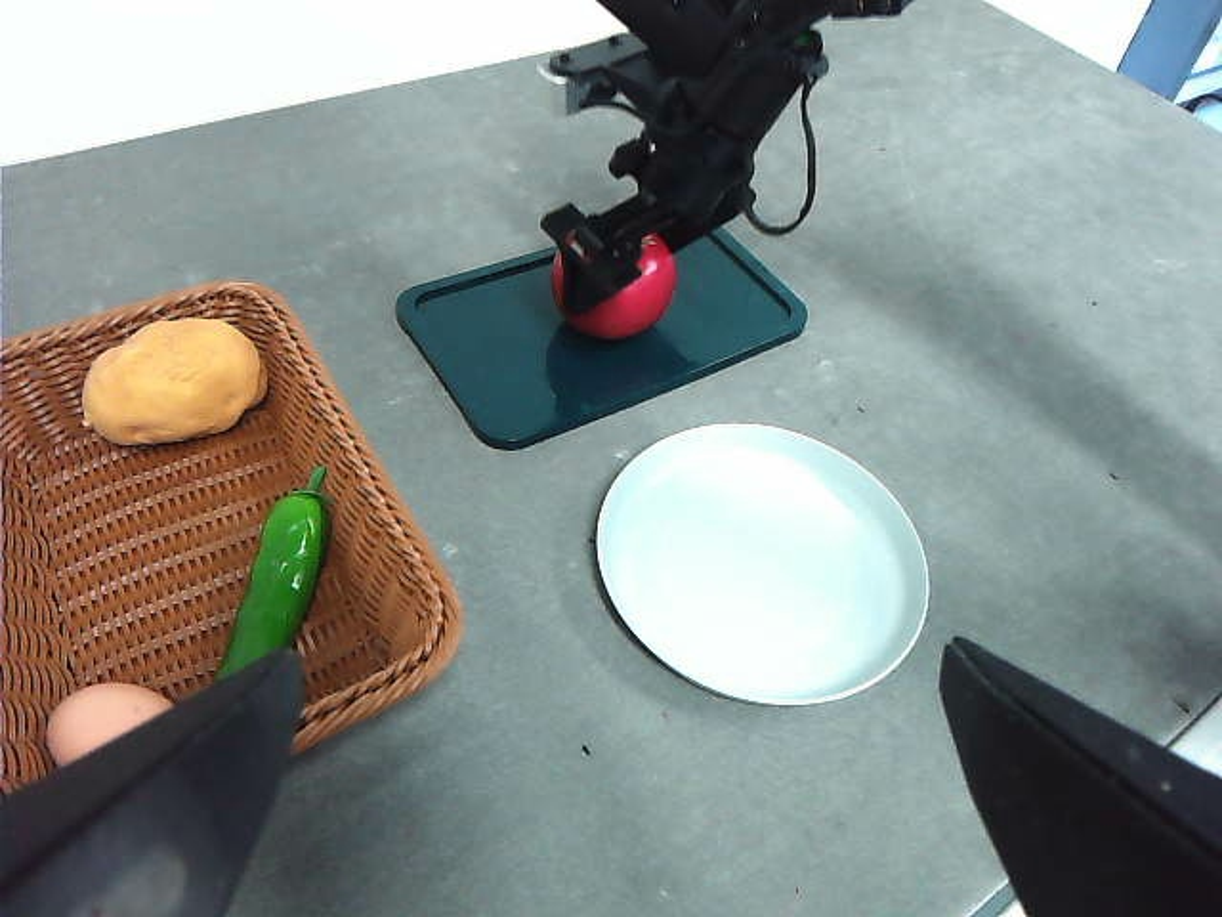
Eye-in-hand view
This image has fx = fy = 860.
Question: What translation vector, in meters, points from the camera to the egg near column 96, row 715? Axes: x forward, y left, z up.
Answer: (0.361, 0.219, -0.106)

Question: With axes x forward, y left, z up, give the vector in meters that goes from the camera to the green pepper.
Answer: (0.424, 0.165, -0.051)

